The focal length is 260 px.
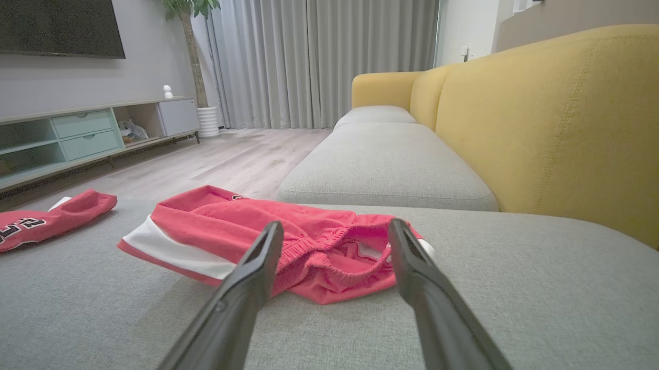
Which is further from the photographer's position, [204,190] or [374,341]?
[204,190]

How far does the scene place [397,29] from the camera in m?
3.281

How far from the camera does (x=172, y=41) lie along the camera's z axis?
3046 millimetres

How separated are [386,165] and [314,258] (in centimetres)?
52.3

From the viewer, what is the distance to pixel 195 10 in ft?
9.491

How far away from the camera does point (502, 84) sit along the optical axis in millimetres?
712

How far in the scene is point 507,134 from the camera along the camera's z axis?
643 mm

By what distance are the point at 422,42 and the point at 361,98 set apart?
4.071 feet

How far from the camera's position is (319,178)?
2.239 ft

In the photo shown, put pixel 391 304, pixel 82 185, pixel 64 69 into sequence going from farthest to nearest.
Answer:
pixel 64 69 > pixel 82 185 > pixel 391 304

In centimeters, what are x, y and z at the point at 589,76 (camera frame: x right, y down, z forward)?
(45.4, -19.1, 44.5)

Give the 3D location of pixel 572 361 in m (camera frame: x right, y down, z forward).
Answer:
(0.185, 0.134, 0.176)

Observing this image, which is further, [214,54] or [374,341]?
[214,54]

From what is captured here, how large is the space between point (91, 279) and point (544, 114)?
77.5 cm

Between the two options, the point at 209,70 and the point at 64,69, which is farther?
the point at 209,70

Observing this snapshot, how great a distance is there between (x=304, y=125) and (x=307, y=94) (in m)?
0.416

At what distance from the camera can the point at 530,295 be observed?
0.238 meters

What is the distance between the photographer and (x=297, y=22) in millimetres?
3442

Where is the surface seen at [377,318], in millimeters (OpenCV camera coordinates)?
(42, 117, 218)

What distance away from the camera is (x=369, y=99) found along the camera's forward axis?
9.131 ft

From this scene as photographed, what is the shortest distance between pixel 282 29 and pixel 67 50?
7.524 feet

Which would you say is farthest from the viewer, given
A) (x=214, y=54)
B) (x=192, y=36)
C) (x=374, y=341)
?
(x=214, y=54)

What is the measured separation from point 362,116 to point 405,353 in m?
1.869
